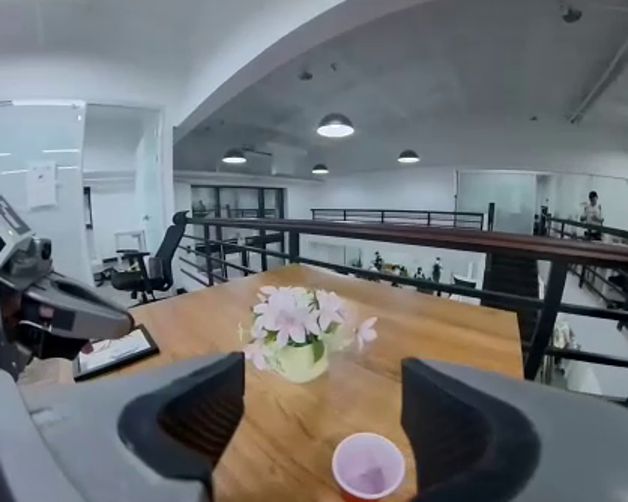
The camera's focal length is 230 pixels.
- Give the 3D distance separating the railing near (433, 233) and the spot at pixel (386, 104).
- Roughly 4377 millimetres
- Give the 3D distance separating the spot at pixel (349, 335) and the spot at pixel (143, 217).
- Roughly 3951 millimetres
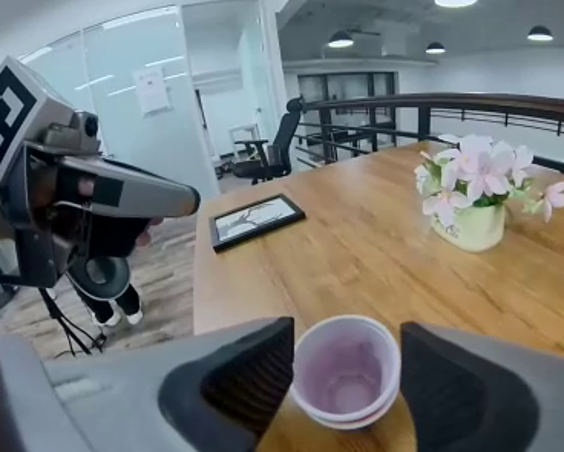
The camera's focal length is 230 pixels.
- Give the 3D distance separating the spot at pixel (158, 114) and the spot at pixel (163, 147).
- Roughly 384 millimetres
- Give the 3D distance separating the spot at pixel (166, 282) and the spot at pixel (491, 20).
- Roughly 6934 millimetres
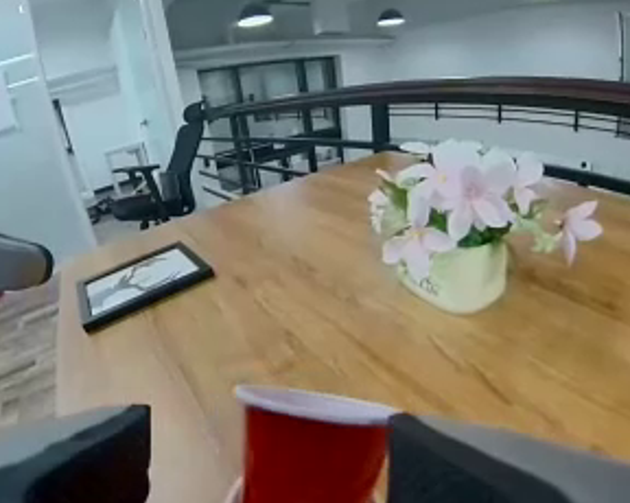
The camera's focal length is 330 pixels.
- Give the 3D distance separating the spot at pixel (156, 200) and the cup near (311, 488).
- Roughly 2335 millimetres
- Give the 3D distance separating the spot at pixel (545, 53) and the spot at pixel (195, 370).
- Roughly 6306 millimetres
